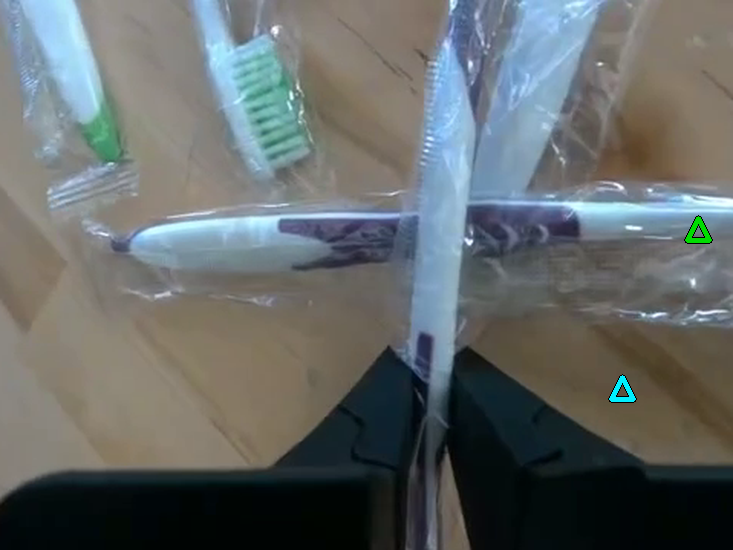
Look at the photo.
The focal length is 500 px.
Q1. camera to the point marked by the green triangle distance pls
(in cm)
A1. 8.4 centimetres

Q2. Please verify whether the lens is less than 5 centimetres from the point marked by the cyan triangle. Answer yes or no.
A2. no

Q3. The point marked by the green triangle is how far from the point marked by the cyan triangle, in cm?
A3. 3.3 centimetres

